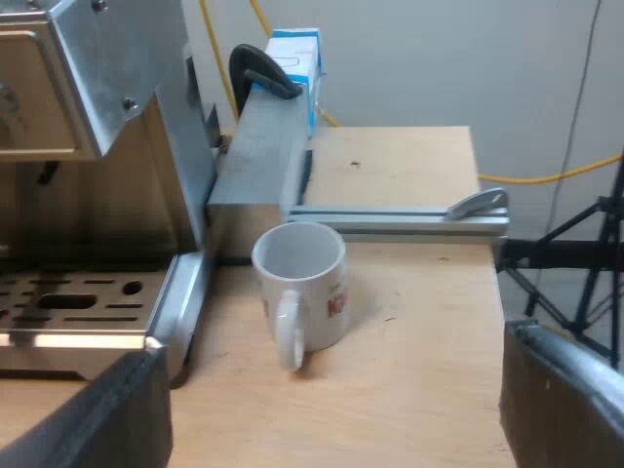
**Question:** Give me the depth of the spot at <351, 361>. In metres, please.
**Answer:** 0.545m

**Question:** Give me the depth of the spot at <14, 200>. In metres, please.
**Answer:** 0.582m

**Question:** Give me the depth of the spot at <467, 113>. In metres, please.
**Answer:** 1.407m

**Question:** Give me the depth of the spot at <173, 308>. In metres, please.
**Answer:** 0.539m

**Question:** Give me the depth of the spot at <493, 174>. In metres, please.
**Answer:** 1.489m

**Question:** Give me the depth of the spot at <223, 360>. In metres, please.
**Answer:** 0.556m

